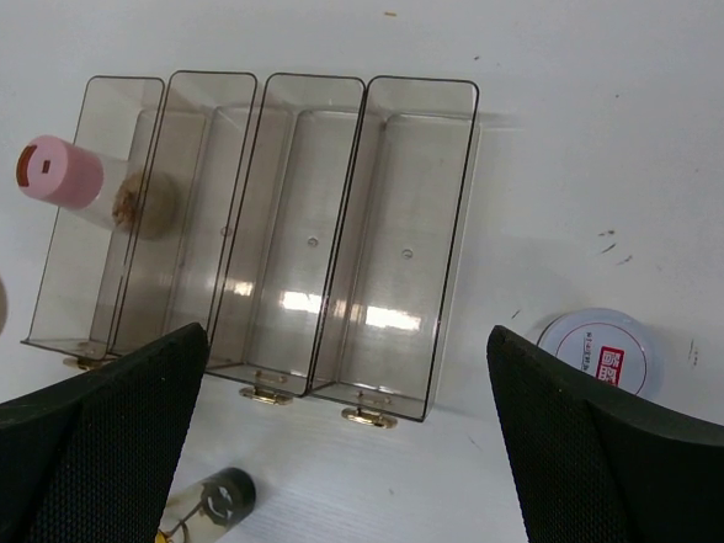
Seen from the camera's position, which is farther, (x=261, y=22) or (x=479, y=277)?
(x=261, y=22)

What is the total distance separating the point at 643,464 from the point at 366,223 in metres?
0.332

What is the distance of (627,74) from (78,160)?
40.3 centimetres

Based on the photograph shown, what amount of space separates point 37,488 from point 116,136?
1.493 ft

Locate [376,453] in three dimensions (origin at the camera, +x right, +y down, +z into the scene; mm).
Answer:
(11, 138, 364)

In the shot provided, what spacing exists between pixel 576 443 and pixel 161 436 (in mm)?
93

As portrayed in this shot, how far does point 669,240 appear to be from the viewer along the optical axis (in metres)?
0.332

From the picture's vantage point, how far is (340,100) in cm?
39.0

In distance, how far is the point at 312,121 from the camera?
1.350 ft

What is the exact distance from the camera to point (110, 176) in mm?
365

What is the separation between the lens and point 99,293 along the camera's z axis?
44.1 centimetres

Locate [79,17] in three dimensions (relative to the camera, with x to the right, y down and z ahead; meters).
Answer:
(-0.288, -0.258, 0.488)

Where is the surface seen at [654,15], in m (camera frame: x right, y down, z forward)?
(0.217, -0.190, 0.353)

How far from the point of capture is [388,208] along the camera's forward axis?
0.385m

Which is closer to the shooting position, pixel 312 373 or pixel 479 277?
pixel 312 373

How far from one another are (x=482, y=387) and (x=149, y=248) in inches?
11.76

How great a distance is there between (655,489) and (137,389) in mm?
97

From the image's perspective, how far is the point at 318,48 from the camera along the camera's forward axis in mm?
417

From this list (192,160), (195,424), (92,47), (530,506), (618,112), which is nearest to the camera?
(530,506)

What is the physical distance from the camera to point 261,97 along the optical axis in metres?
0.413

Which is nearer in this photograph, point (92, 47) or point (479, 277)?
point (479, 277)

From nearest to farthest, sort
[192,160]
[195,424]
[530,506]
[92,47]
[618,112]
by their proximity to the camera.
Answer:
[530,506], [618,112], [195,424], [192,160], [92,47]

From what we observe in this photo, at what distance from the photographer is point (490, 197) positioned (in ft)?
1.202
